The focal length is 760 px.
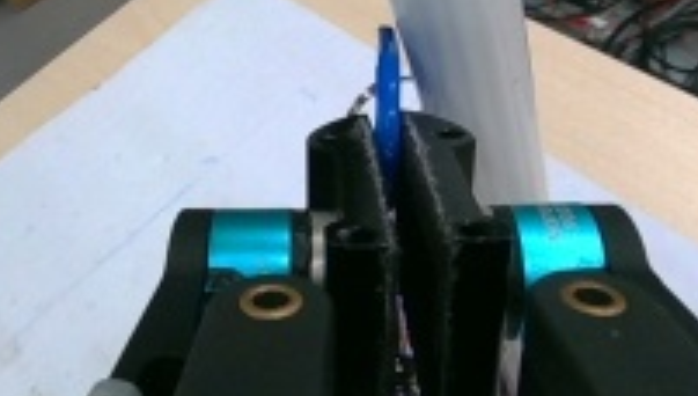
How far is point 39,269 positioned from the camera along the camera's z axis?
421mm

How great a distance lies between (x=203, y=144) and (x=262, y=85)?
5.2cm

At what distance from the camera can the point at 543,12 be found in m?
1.33

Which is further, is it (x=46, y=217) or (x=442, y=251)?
(x=46, y=217)

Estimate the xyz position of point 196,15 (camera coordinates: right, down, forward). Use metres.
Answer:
(-0.107, -0.127, 0.515)

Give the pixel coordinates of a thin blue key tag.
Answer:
(387, 92)

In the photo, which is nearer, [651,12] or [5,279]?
[5,279]

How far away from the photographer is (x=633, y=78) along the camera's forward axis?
16.02 inches

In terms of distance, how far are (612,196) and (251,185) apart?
184mm

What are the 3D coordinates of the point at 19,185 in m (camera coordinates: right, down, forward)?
(-0.209, -0.008, 0.466)

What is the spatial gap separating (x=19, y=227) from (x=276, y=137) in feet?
0.55

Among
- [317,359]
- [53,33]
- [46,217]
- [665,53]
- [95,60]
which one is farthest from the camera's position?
[53,33]

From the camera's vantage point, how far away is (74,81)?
1.766 feet

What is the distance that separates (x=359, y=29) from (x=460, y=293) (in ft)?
1.35

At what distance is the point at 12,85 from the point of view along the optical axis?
1.58m

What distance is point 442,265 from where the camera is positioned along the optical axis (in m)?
0.08

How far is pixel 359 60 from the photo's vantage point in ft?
1.46

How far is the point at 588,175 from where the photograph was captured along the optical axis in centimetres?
37.8
